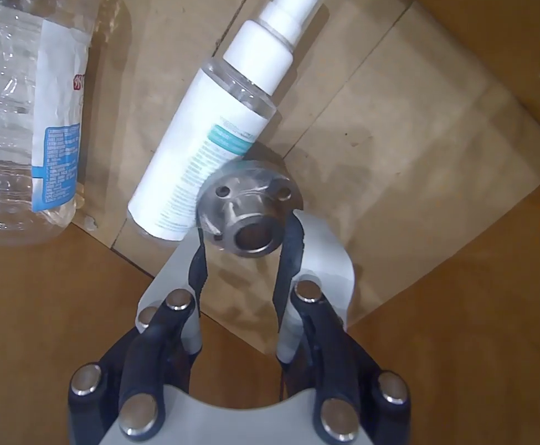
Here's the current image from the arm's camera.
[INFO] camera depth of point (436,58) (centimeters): 12.2
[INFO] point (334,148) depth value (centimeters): 14.3
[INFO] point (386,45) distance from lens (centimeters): 12.2
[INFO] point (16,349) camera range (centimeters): 11.3
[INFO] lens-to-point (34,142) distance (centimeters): 12.2
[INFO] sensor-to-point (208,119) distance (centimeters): 11.3
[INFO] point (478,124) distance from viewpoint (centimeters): 13.1
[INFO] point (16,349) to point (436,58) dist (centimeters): 24.1
